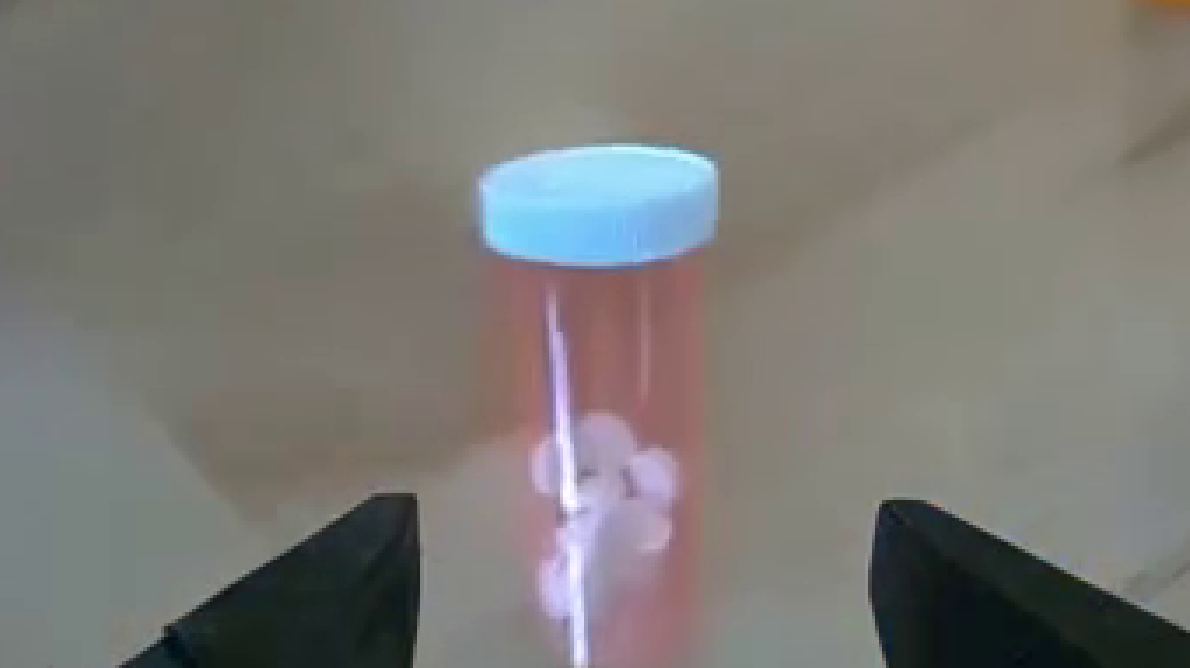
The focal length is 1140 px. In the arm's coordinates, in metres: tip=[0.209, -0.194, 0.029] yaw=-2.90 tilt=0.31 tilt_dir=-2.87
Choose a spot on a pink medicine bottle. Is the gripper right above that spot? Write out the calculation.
Pink medicine bottle: pixel (600, 211)
Spot straight below the gripper: (536, 392)
Offset right in the picture ≈ 0.004 m
Offset up in the picture ≈ 0.027 m
Picture right, in the arm's axes = (cos(yaw), sin(yaw)) = (cos(-2.90), sin(-2.90)) = (-0.971, -0.239)
Picture up, in the arm's axes = (-sin(yaw), cos(yaw)) = (0.239, -0.971)
Move = offset right * picture right + offset up * picture up = 0.004 * (-0.971, -0.239) + 0.027 * (0.239, -0.971) = (0.003, -0.027) m
Goal = tip + move = (0.209, -0.194) + (0.003, -0.027) = (0.212, -0.221) m
Distance to move = sqrt(0.003^2 + (-0.027)^2) = 0.027 m
Lined up (within 0.02 m)? 0.027 >= 0.02, so no
